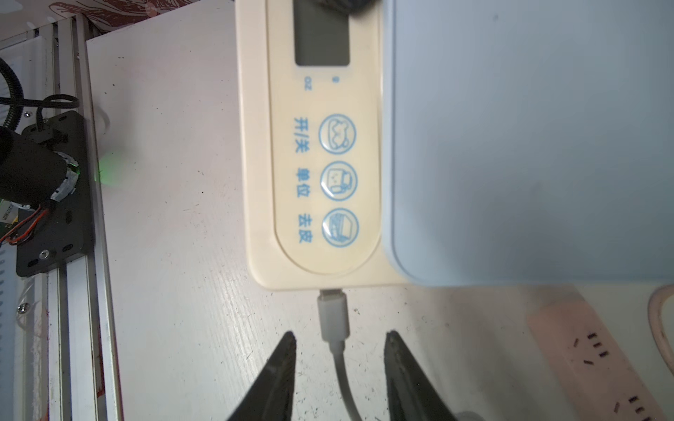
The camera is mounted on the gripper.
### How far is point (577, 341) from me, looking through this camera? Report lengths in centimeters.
19.0 centimeters

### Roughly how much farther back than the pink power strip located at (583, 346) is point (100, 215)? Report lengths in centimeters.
9.0 centimeters

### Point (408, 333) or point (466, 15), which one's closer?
point (466, 15)

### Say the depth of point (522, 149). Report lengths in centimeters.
7.6 centimeters

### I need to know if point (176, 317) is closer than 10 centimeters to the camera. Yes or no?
no

